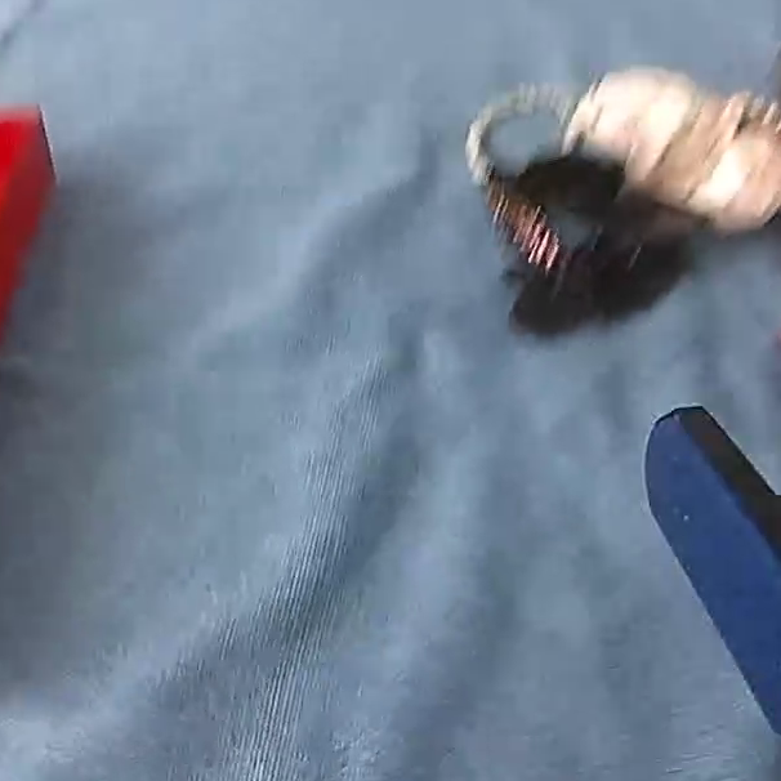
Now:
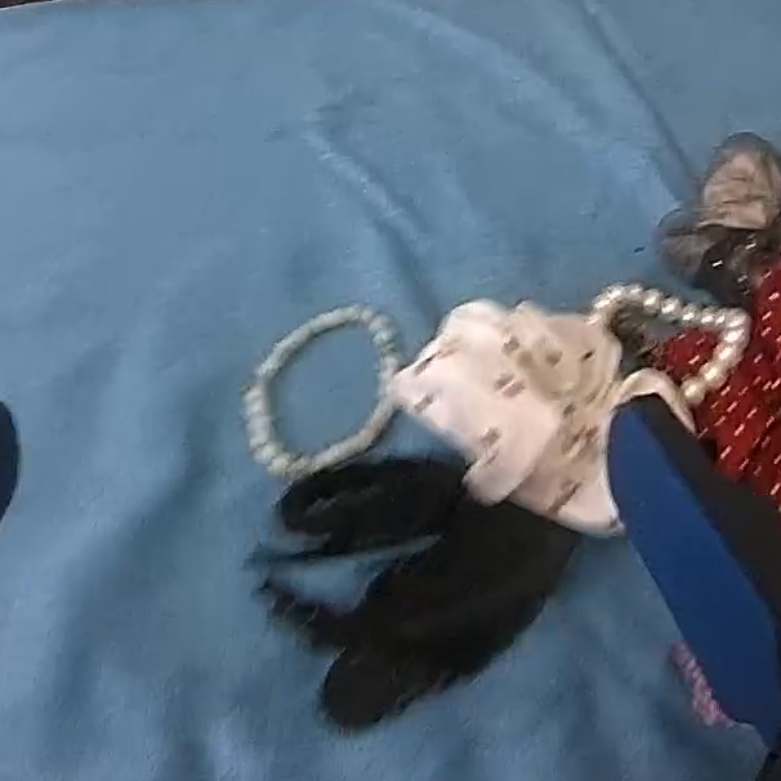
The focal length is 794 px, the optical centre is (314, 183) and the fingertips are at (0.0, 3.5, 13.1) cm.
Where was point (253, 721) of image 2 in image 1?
[457, 335]
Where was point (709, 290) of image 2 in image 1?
out of view
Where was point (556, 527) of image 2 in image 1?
[689, 217]
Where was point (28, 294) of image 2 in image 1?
[294, 81]
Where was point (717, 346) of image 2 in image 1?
out of view
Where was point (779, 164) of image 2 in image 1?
out of view
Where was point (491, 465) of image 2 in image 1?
[639, 163]
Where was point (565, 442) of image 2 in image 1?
[696, 156]
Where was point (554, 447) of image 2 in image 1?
[688, 155]
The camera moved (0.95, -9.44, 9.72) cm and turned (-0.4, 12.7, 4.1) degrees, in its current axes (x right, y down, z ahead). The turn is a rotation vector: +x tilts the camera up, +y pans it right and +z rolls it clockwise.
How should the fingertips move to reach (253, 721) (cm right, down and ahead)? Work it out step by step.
Same point in image 1: (457, 335)
Lens distortion: too large to triangulate
Estimated depth ≈ 17.5 cm
Right of the camera ≈ -1.6 cm
Down from the camera ≈ 14.3 cm
From the fingertips = (right, down, depth) - fingertips = (-1.6, 14.3, 17.5) - (0.0, 3.5, 13.1) = (-1.6, 10.8, 4.4) cm
Would the fingertips close on that exact spot? no
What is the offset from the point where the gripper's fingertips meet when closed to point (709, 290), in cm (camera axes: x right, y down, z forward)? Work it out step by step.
Same point in image 1: out of view, so can't triangulate
Estimated depth ≈ 27.4 cm
Right of the camera ≈ 15.1 cm
Down from the camera ≈ 4.1 cm
From the fingertips = (right, down, depth) - fingertips = (15.1, 4.1, 27.4) - (0.0, 3.5, 13.1) = (15.1, 0.6, 14.3) cm
Would the fingertips close on that exact spot? no
